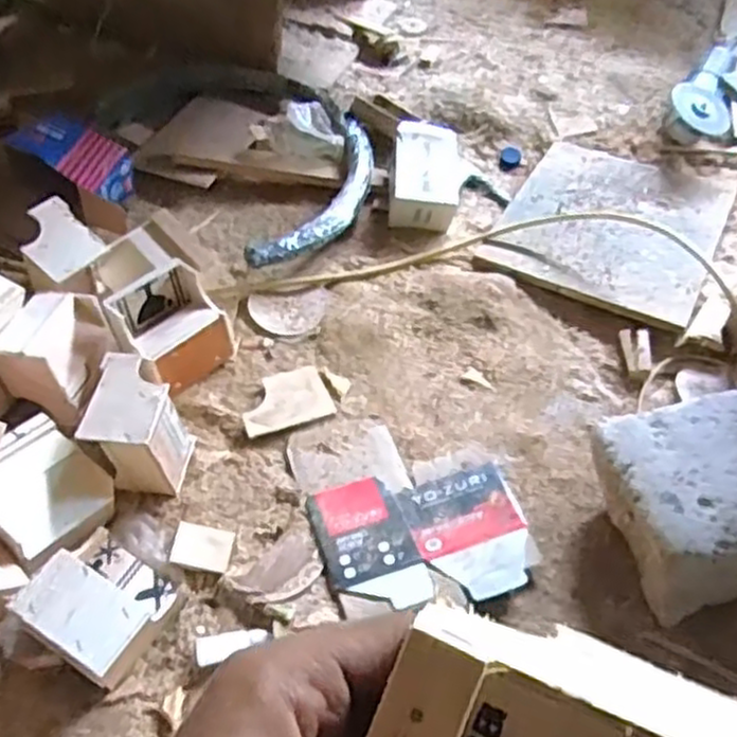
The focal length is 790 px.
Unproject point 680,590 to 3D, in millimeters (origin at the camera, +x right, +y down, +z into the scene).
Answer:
(279, 199, 707)

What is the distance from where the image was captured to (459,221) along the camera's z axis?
1124 mm

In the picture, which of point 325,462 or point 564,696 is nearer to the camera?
point 564,696

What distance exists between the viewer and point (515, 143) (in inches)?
49.35

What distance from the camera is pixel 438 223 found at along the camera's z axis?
1079 millimetres

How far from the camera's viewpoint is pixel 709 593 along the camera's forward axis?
714mm

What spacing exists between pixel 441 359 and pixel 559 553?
10.65 inches

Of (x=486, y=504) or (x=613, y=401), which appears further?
(x=613, y=401)

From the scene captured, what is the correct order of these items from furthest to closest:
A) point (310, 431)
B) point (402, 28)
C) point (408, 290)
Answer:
point (402, 28)
point (408, 290)
point (310, 431)

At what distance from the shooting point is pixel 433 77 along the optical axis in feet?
4.39

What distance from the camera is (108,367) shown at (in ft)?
2.54

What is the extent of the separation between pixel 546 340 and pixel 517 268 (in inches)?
4.66

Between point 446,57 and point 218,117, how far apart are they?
434 mm

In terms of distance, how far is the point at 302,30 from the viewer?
139.7 cm

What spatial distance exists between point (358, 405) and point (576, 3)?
1.07 meters

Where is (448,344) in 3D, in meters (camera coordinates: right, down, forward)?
(0.097, -0.029, 0.962)

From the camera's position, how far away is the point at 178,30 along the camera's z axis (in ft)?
4.24

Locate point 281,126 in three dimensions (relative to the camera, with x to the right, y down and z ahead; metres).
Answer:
(-0.126, -0.349, 1.137)

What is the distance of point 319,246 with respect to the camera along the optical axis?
102.1cm

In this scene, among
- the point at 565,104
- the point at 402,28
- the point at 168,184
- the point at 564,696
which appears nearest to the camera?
the point at 564,696

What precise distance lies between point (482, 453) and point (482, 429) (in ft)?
0.13

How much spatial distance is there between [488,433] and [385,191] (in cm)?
42.1

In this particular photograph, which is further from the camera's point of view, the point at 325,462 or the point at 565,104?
the point at 565,104
